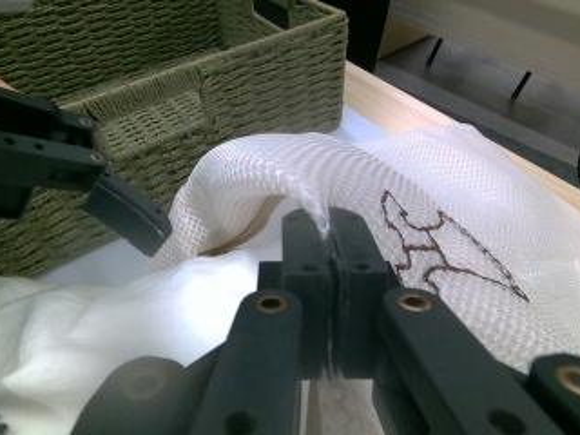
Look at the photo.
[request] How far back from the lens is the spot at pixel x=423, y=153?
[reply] Maybe 36.6 cm.
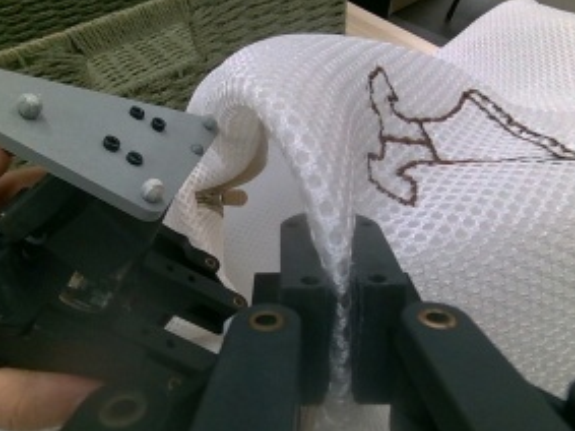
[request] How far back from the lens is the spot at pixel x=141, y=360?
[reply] Maybe 14.7 cm.
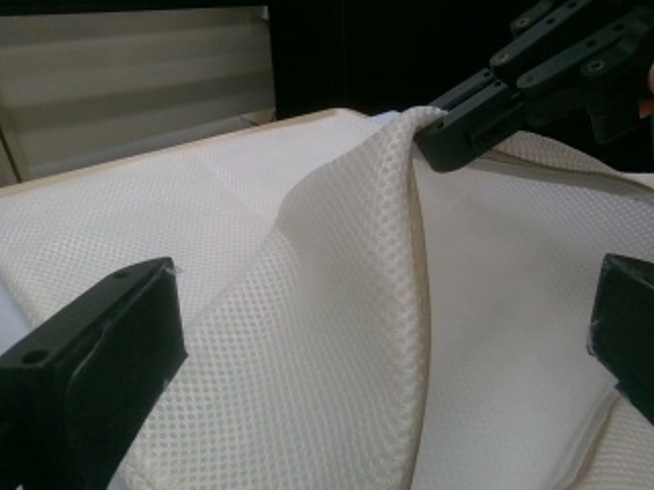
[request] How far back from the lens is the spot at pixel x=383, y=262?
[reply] Maybe 15.4 cm.
